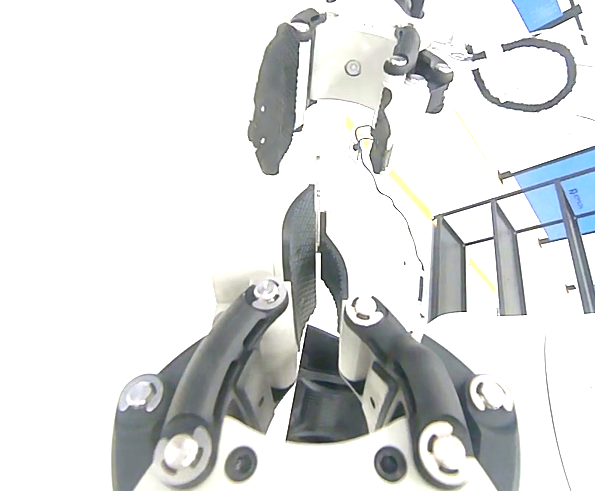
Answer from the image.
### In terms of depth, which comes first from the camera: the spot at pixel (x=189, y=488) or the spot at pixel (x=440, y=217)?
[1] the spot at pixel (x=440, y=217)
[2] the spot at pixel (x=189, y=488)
2

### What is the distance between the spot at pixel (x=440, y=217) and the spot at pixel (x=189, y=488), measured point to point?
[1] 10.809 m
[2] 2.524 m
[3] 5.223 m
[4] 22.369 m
2

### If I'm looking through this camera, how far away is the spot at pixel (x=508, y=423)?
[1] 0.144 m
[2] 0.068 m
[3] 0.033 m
2

